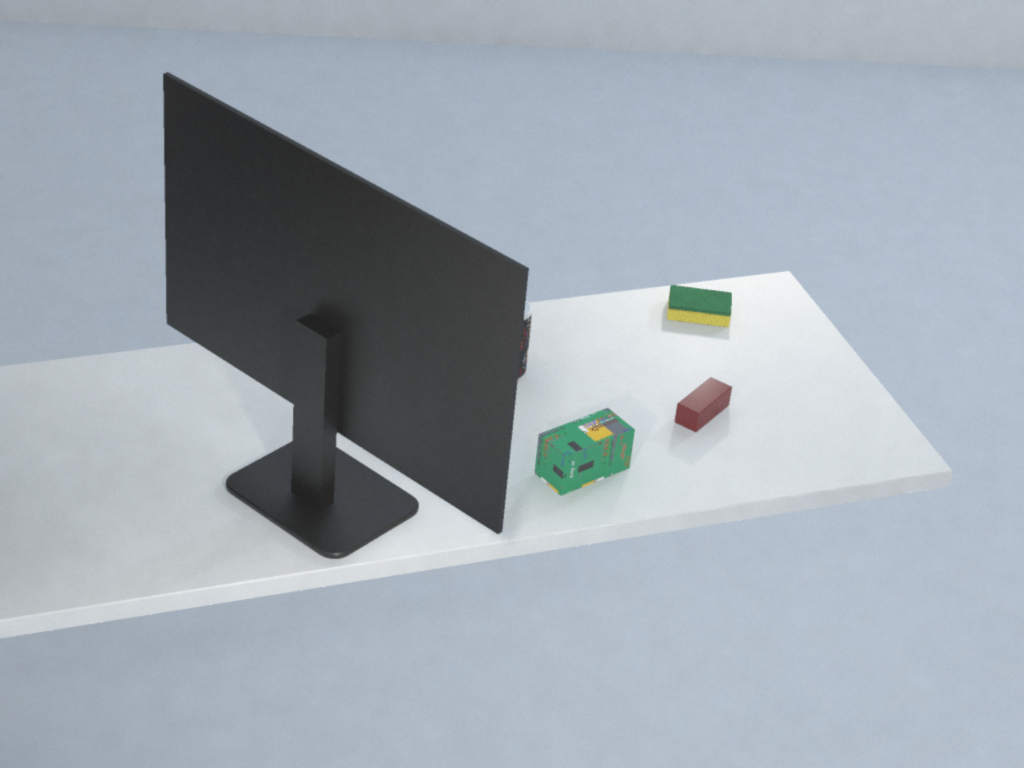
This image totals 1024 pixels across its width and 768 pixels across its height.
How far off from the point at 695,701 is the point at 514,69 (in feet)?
7.686

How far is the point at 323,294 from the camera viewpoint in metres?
2.638

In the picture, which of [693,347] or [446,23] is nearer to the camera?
[693,347]

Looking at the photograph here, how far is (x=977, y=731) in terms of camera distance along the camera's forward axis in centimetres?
361.3

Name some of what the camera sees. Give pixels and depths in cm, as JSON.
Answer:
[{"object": "box", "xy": [584, 451], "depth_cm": 284.3}, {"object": "sponge", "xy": [699, 306], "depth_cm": 322.9}]

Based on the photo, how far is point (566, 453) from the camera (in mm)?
2828

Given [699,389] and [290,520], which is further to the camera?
[699,389]

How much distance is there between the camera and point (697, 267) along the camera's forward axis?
15.673 feet

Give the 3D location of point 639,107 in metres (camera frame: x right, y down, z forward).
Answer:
(0.322, -0.698, 5.391)

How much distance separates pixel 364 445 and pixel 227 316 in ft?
0.875

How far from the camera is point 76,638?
11.879 ft

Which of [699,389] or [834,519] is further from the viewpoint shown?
[834,519]

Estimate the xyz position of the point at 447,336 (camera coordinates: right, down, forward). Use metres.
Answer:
(-0.076, -0.056, 2.506)

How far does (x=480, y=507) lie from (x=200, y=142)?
0.584 m

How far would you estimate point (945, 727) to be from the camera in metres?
3.615

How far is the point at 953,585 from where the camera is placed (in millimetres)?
3928

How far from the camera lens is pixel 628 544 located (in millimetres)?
3949

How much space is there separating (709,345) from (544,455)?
0.442 metres
